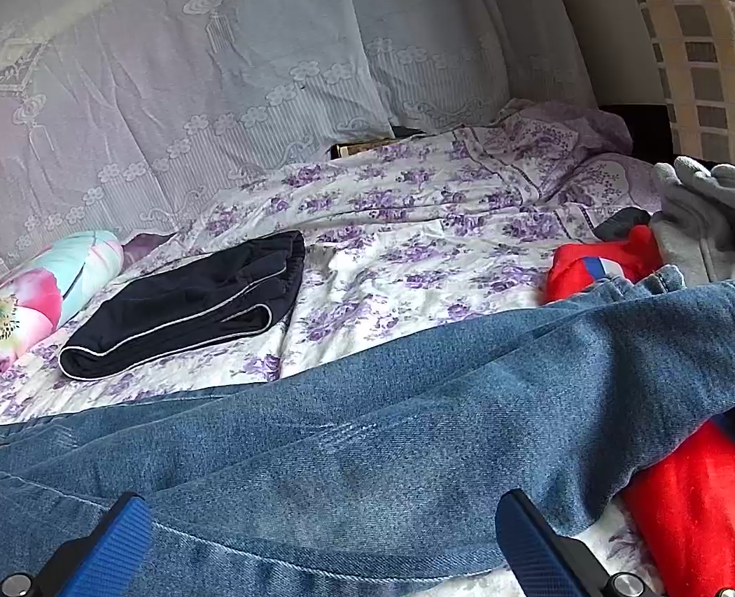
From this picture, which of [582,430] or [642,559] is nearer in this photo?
[642,559]

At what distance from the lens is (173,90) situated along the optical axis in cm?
71.9

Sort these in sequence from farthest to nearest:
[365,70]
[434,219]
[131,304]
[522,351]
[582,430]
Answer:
[365,70] → [434,219] → [131,304] → [522,351] → [582,430]

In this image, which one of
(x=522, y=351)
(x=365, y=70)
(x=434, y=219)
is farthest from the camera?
(x=365, y=70)

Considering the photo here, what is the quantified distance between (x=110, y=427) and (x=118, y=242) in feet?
2.24

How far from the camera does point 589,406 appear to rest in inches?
6.49

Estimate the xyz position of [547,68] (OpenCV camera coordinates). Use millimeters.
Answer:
(364, -475, 726)

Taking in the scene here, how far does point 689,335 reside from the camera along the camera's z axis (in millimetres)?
149

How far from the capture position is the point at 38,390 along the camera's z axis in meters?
0.39

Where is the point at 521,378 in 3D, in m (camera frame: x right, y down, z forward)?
(0.066, 0.032, 0.173)

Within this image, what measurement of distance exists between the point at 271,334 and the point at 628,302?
0.29 metres

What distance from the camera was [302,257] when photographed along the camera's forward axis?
0.50 metres

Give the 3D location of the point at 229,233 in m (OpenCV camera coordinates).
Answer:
(-0.230, -0.115, 0.699)

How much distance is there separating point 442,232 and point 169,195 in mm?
573

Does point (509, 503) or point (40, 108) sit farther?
point (40, 108)

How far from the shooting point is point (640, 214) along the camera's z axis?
0.40 meters

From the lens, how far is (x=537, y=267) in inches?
15.91

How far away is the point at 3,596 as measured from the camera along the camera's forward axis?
0.136 feet

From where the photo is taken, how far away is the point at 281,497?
0.487 ft

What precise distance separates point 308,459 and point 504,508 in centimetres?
8.3

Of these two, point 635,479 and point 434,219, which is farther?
point 434,219

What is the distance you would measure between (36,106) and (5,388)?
0.67 meters

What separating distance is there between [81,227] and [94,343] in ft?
1.83
